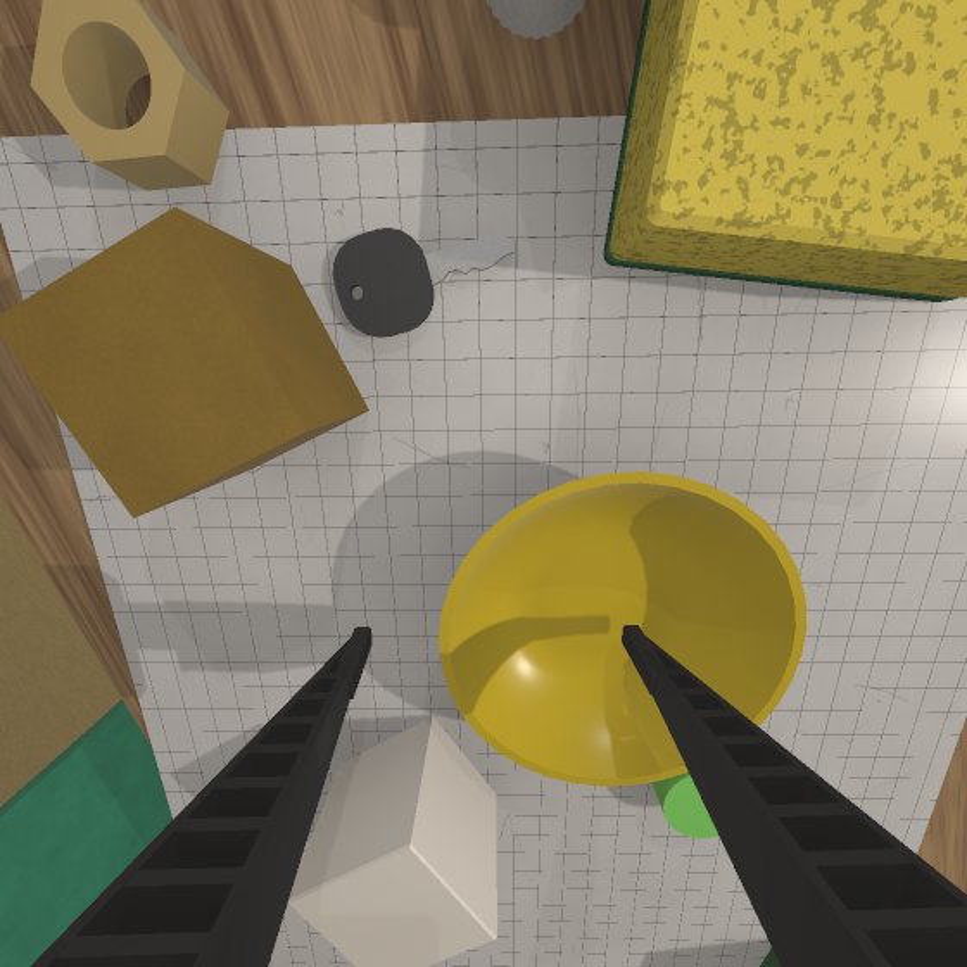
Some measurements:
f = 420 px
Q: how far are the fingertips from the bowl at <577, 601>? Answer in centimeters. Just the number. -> 3.0
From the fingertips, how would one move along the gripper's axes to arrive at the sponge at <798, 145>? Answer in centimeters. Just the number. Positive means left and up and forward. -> (-5.4, 12.6, -2.7)
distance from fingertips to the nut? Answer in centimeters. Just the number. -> 18.4
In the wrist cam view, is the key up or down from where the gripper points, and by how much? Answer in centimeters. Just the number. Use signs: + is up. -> 11.0
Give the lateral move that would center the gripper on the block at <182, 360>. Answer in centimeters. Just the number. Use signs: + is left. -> 6.7
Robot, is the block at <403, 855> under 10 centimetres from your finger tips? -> Yes
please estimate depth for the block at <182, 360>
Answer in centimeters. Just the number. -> 8.4
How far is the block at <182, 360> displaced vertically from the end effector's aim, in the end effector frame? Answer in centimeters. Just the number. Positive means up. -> 8.7
